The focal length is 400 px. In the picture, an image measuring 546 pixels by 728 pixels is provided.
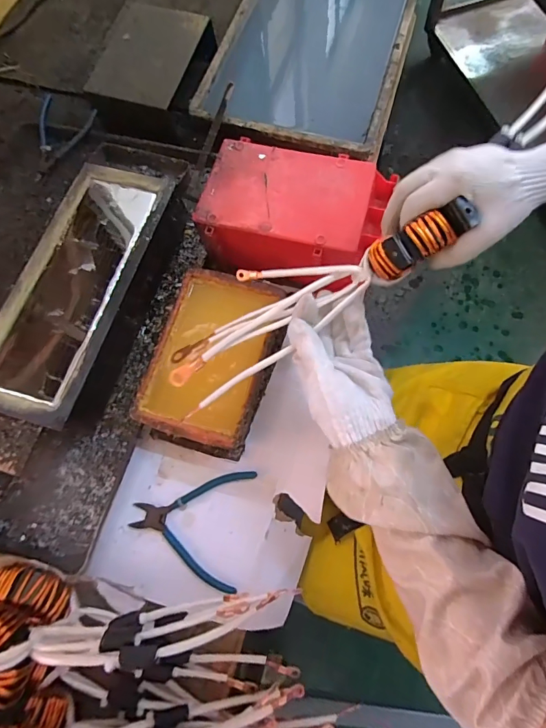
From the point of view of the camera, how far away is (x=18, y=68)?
2.414 feet

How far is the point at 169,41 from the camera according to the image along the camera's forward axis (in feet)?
2.023

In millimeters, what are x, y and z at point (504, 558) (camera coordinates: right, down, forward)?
(181, 147, 322)

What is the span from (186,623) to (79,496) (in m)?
0.211

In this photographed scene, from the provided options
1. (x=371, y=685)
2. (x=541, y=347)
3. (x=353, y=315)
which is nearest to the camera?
(x=353, y=315)

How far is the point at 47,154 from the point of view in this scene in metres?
0.641

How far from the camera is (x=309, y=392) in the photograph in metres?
0.370

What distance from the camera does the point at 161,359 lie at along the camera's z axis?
1.623 feet

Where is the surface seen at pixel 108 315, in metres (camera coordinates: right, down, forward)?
(-0.193, -0.063, 0.487)

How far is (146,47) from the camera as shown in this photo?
2.039ft

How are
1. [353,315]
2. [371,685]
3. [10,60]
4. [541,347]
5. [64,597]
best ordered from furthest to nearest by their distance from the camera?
1. [541,347]
2. [371,685]
3. [10,60]
4. [64,597]
5. [353,315]

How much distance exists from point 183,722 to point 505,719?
0.317 meters

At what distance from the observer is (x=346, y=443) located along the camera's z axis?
0.342 metres

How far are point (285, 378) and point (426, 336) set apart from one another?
3.099ft

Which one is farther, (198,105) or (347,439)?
(198,105)

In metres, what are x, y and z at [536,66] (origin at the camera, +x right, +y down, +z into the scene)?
(0.869, -0.984, 1.161)

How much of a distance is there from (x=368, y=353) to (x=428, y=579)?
188 millimetres

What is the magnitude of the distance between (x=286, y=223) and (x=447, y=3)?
189.2 cm

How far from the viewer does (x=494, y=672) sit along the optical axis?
0.896ft

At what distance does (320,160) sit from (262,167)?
0.074 meters

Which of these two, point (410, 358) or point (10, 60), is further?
point (410, 358)

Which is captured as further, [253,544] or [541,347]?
[541,347]

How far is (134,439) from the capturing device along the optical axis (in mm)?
531
